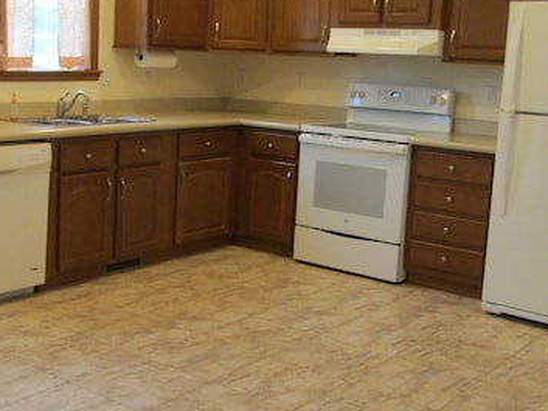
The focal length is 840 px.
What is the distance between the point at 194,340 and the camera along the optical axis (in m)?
3.97

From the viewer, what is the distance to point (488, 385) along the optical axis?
3679 mm

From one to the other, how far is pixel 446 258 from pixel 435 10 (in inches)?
58.6

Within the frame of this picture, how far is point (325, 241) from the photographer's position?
5.41m

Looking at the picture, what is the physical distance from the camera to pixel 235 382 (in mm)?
3521

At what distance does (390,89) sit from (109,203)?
2.05 meters

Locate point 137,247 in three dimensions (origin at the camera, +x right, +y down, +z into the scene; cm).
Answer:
(-83, 26, 511)

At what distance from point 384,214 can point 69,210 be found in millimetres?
1875

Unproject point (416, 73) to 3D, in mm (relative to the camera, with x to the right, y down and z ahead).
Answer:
(945, -876, 5635)

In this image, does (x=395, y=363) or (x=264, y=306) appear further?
(x=264, y=306)

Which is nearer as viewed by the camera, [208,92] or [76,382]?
[76,382]

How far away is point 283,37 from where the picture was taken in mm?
5813

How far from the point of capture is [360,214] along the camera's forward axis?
5244 mm

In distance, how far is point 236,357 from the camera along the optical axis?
3797 mm

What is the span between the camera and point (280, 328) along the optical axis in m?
4.24

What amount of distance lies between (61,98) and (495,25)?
2.63 meters

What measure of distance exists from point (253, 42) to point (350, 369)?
288cm

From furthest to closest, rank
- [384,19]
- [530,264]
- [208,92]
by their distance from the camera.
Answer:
1. [208,92]
2. [384,19]
3. [530,264]

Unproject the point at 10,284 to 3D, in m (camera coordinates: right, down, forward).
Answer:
(-1.36, 0.41, 4.29)

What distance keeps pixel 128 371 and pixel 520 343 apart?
1.97 m

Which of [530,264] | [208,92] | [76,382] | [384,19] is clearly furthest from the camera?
[208,92]

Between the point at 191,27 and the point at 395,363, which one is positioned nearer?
the point at 395,363

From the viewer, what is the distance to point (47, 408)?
3.14 meters
